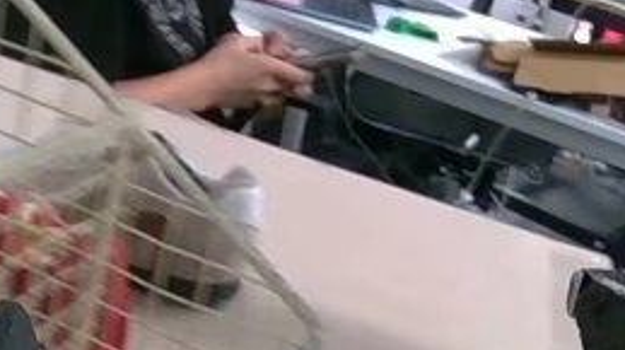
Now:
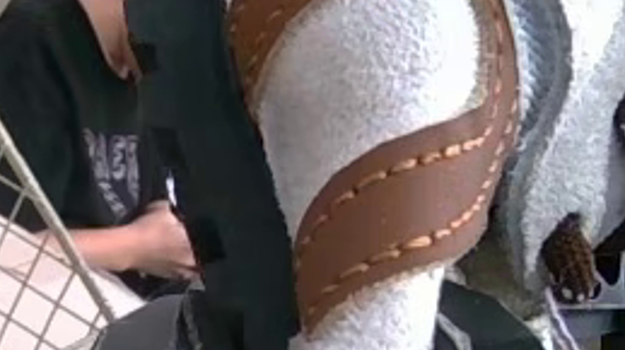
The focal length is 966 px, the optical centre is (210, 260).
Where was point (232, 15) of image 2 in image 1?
out of view
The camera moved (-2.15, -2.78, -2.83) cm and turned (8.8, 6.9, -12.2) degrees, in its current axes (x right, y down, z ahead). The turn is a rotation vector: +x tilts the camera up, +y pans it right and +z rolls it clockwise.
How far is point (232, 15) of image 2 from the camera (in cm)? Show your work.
Match in image 1: out of view, so can't triangulate
Estimated depth ≈ 9.2 cm
